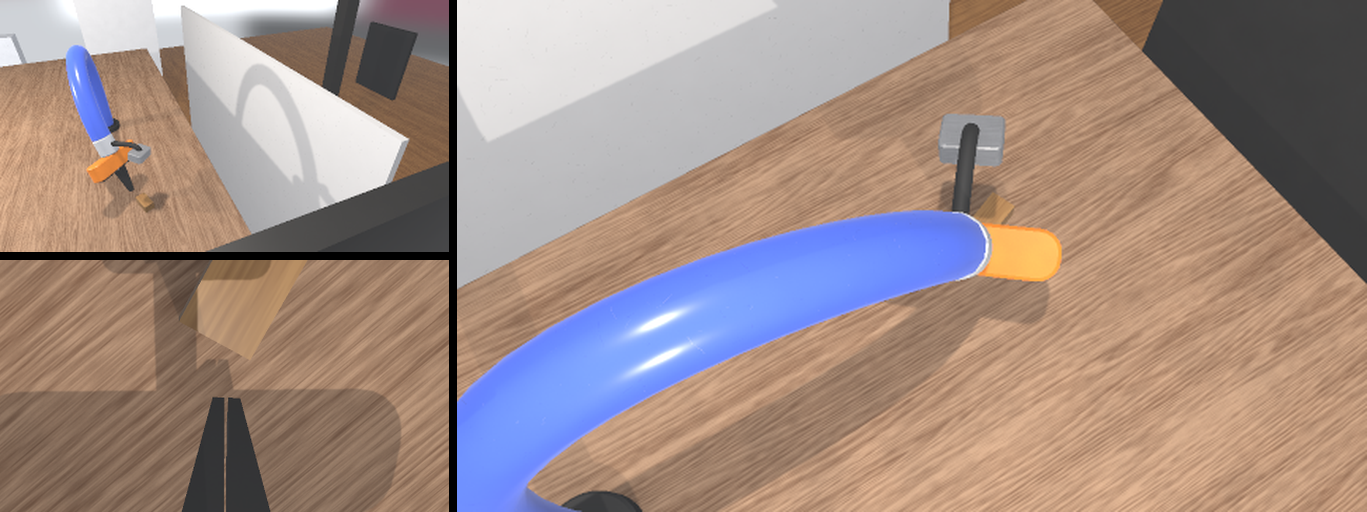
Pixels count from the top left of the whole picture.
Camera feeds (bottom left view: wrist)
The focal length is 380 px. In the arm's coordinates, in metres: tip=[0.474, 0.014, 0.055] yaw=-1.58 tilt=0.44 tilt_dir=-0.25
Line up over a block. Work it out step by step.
Block: at (252, 269)
Where the gripper would land: (215, 386)
Error right in the image ≈ 0.009 m
Error up in the image ≈ 0.045 m
Image right, in the arm's axes = (cos(yaw), sin(yaw)) = (cos(-1.58), sin(-1.58)) = (-0.009, -1.000)
Image up, in the arm's axes = (-sin(yaw), cos(yaw)) = (1.000, -0.009)
Move = error right × image right + error up × image up = 0.009 × (-0.009, -1.000) + 0.045 × (1.000, -0.009) = (0.045, -0.009) m
New position = tip + move = (0.474, 0.014) + (0.045, -0.009) = (0.519, 0.005) m
Distance to move = √(0.045² + (-0.009)²) = 0.046 m
Lined up before the move (within 0.02 m)? 0.046 ≥ 0.02, so no
